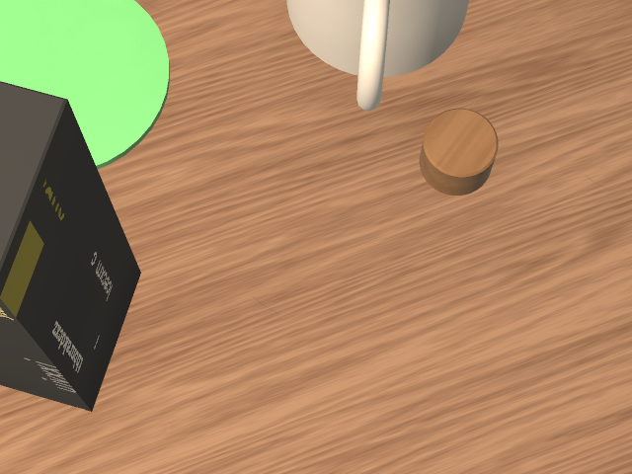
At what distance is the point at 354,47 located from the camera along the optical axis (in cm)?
54.7

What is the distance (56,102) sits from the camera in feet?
1.245

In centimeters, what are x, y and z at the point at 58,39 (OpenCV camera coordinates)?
(-11.5, -8.8, 57.2)

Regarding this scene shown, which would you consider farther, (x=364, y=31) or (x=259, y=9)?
(x=259, y=9)

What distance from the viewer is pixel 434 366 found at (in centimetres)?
52.6

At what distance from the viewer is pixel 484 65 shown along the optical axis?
1.875 ft

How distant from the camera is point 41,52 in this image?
570 millimetres

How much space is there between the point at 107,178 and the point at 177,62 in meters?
0.062

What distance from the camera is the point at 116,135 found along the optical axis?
556mm

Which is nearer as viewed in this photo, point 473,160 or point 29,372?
point 29,372

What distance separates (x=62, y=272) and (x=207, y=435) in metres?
0.122

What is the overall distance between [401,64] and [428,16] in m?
0.038

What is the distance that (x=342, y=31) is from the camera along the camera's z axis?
21.14 inches

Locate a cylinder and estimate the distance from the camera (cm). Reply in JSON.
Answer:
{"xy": [458, 151], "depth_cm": 53.3}

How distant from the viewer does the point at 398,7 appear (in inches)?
20.16

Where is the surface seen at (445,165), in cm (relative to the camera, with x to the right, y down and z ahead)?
(5.4, -3.0, 53.1)

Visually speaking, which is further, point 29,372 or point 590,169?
point 590,169

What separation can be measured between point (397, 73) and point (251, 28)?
70 mm
